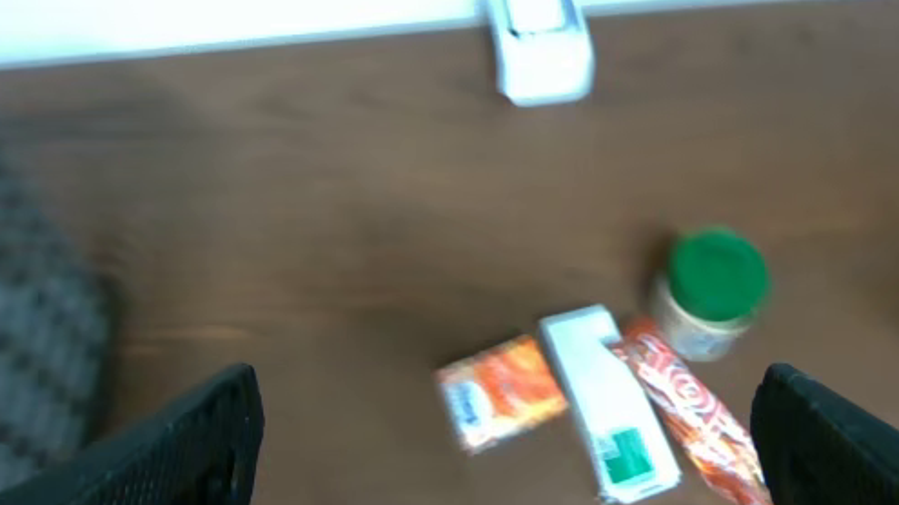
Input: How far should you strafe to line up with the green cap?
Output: In the left-right direction, the green cap is displaced from the claw by 14.4 cm right.
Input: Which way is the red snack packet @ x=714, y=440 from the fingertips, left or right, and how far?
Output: Measured sideways from the fingers, the position of the red snack packet @ x=714, y=440 is 13.9 cm right.
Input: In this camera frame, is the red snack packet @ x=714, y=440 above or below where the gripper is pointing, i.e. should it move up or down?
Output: Pointing the TCP at the red snack packet @ x=714, y=440 means moving it in the image down.
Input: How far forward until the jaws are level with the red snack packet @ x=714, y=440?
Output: To be level with the red snack packet @ x=714, y=440, the gripper must still advance 20.8 cm.
